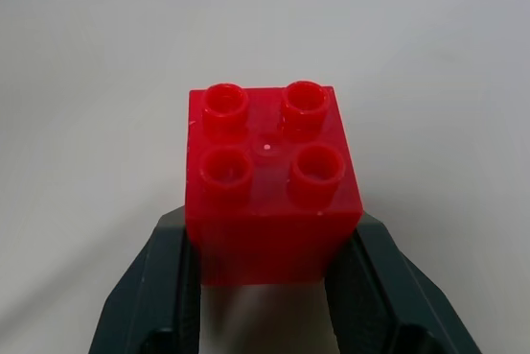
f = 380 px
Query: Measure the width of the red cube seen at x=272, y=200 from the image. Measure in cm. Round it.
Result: 3cm
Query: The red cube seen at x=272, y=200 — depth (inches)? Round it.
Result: 3in
